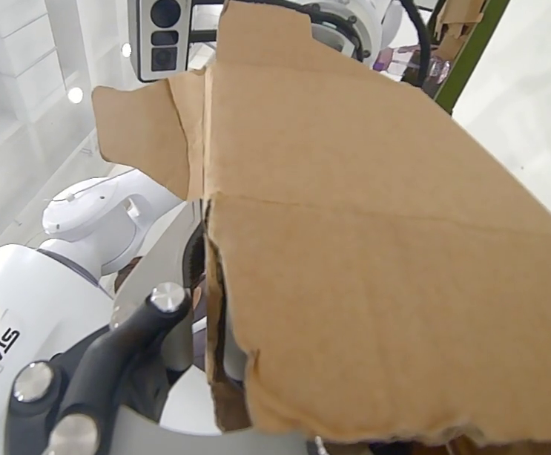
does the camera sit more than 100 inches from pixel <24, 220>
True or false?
True
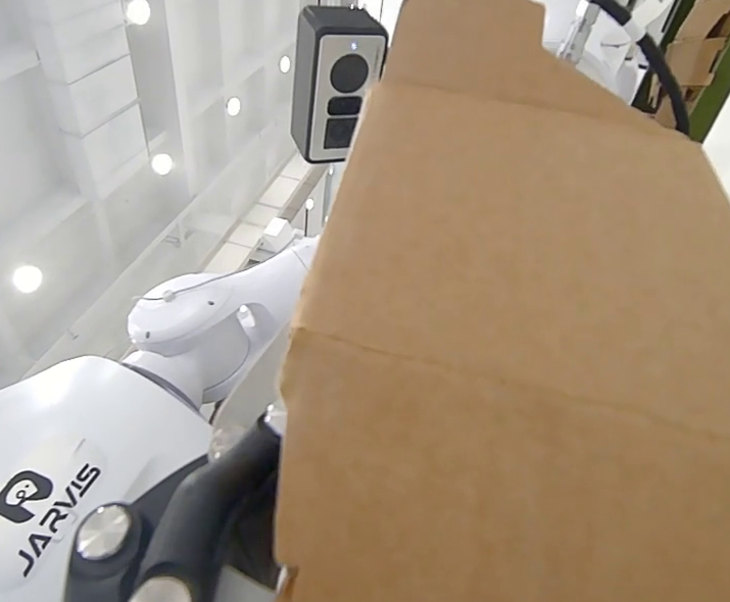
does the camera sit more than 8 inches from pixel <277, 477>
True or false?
False
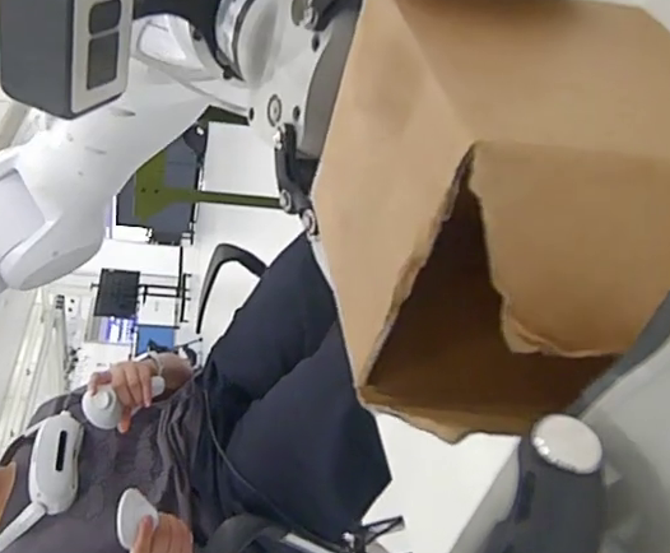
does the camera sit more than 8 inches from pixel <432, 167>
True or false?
False
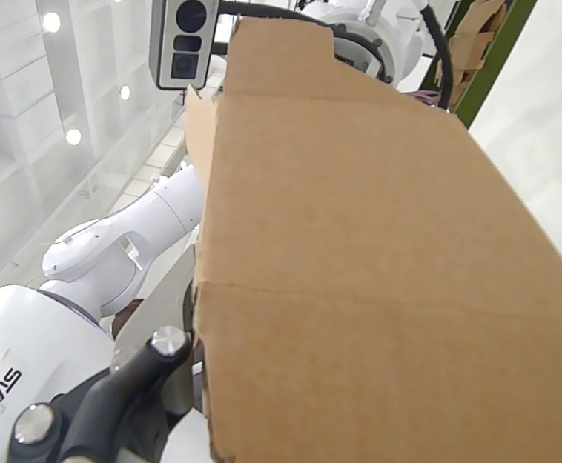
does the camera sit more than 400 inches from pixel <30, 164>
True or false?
False
